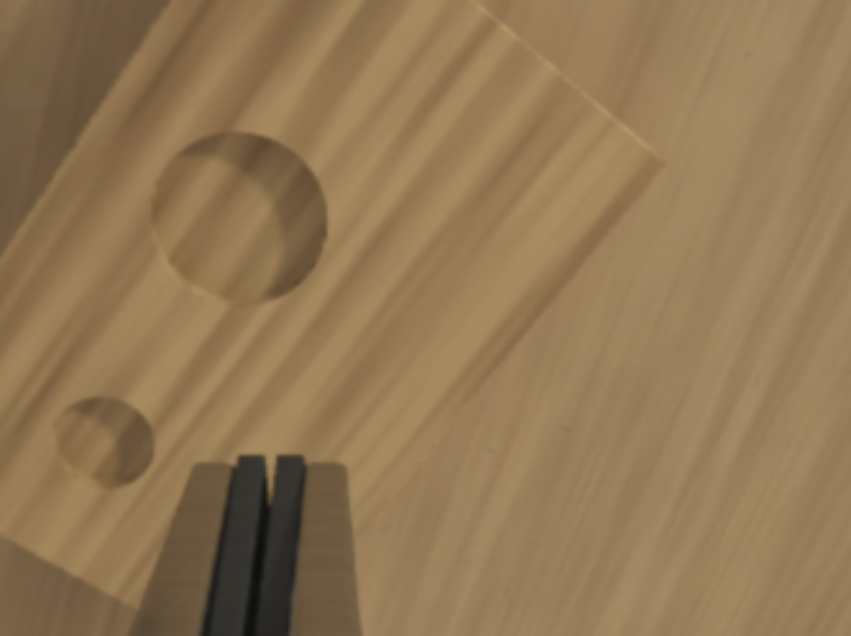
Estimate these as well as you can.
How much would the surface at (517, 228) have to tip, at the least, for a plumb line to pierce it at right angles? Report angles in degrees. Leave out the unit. 0
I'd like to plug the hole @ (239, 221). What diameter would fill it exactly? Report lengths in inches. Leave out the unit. 1.2
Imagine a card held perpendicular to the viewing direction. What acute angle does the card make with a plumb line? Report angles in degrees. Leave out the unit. 71
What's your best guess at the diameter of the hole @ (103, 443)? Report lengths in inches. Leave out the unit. 0.7
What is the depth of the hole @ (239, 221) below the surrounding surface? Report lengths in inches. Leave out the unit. 0.2
